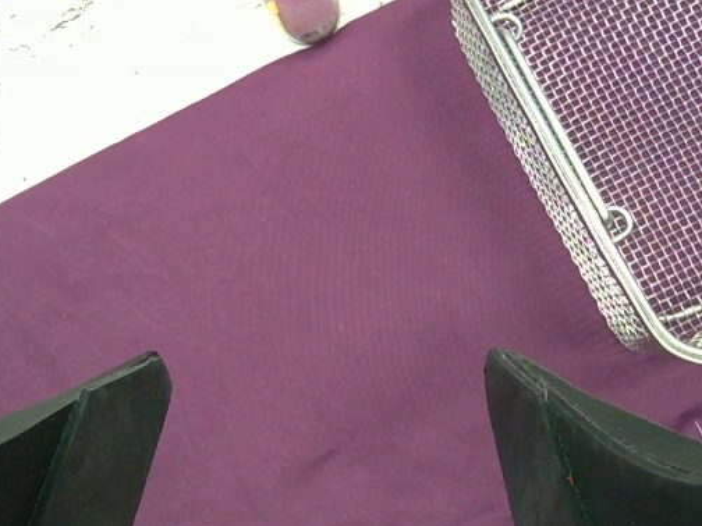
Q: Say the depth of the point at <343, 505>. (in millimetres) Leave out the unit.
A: 302
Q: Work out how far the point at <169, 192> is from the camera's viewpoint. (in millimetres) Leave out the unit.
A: 348
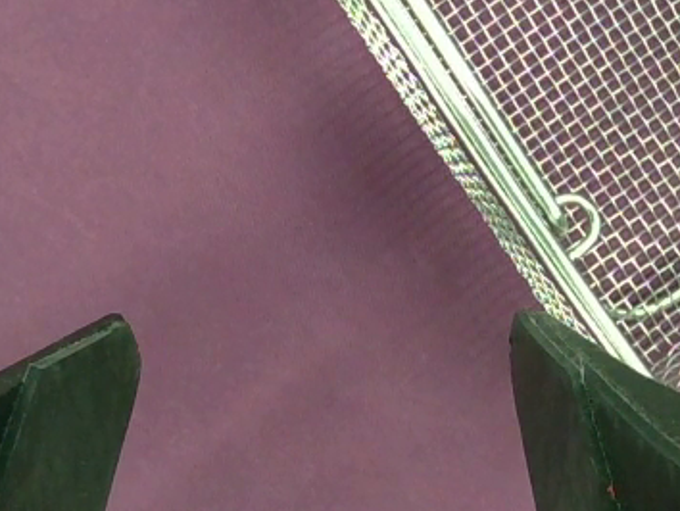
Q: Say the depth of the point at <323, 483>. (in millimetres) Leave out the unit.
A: 261
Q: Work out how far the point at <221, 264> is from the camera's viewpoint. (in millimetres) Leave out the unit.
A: 254
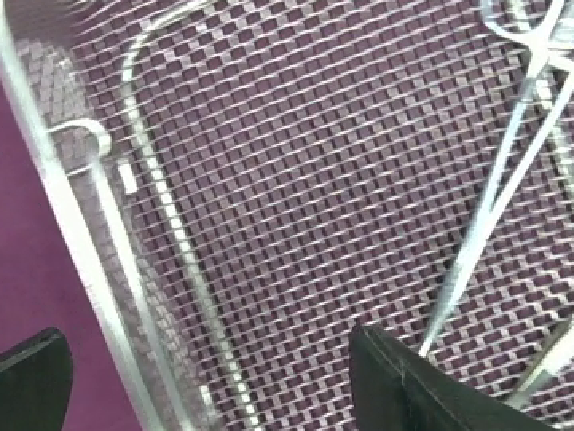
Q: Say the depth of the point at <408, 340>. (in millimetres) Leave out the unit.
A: 256
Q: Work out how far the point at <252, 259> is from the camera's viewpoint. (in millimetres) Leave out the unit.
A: 255
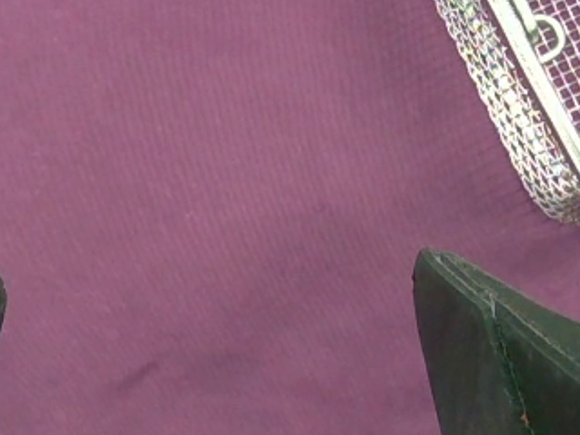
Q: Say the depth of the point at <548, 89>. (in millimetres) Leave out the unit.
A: 237
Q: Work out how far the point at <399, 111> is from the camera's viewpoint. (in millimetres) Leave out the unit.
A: 301
